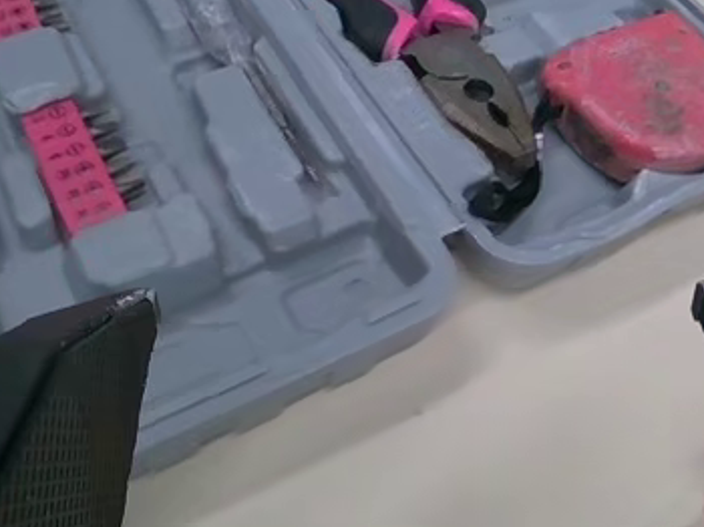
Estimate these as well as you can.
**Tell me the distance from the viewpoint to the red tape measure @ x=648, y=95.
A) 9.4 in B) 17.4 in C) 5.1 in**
A) 9.4 in

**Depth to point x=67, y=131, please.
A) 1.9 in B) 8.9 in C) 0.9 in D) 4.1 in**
B) 8.9 in

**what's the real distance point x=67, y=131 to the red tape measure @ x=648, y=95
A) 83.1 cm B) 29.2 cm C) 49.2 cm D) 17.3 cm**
D) 17.3 cm

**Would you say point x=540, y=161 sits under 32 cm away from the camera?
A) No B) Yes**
B) Yes

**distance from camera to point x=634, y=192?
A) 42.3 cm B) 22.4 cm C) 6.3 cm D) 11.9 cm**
B) 22.4 cm

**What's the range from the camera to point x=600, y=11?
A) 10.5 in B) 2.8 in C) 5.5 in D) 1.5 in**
A) 10.5 in

